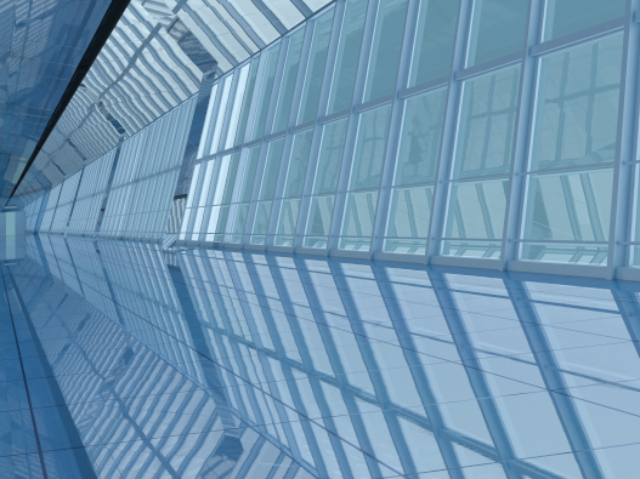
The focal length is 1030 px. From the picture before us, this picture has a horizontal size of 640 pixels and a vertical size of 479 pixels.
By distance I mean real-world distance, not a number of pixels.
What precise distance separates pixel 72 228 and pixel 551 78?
3306 centimetres

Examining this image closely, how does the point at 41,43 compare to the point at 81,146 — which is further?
the point at 81,146

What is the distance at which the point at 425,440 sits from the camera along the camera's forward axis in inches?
154

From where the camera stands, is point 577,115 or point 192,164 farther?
point 577,115

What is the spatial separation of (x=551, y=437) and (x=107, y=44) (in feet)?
46.8

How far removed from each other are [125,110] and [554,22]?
16.7 m

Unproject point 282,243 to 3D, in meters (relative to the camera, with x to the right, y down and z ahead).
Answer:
(-1.22, 0.07, 35.32)

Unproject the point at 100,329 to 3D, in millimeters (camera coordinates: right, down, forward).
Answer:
(-1653, 645, 8304)

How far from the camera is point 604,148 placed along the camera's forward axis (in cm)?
3903

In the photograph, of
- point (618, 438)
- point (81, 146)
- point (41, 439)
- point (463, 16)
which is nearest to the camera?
point (618, 438)

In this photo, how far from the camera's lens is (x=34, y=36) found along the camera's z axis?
655 inches

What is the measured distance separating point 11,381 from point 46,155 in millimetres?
41989

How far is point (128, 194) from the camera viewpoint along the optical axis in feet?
143

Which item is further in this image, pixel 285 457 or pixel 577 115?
pixel 577 115

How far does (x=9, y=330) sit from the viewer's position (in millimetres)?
8687

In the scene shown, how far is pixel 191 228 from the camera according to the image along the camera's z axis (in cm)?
2517

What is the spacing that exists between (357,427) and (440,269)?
8169 mm

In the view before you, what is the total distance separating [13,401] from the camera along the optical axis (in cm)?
524

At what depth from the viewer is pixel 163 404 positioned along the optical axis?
492 centimetres

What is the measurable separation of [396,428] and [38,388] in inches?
87.3

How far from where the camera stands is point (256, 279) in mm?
12777

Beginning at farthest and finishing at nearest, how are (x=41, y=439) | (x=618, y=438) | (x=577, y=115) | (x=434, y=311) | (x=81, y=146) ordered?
(x=81, y=146)
(x=577, y=115)
(x=434, y=311)
(x=41, y=439)
(x=618, y=438)

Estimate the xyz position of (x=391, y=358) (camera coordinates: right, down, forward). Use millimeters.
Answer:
(356, 559, 5850)
